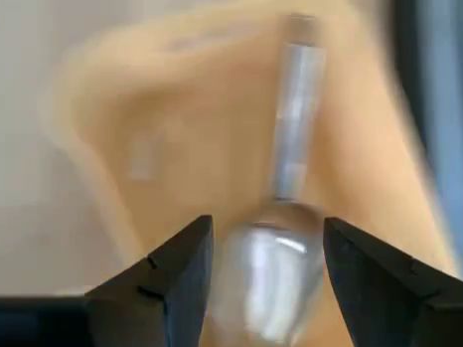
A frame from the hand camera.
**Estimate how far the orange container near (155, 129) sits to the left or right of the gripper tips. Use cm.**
Left: 6.3 cm.

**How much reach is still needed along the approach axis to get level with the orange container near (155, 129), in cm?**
9.6 cm.

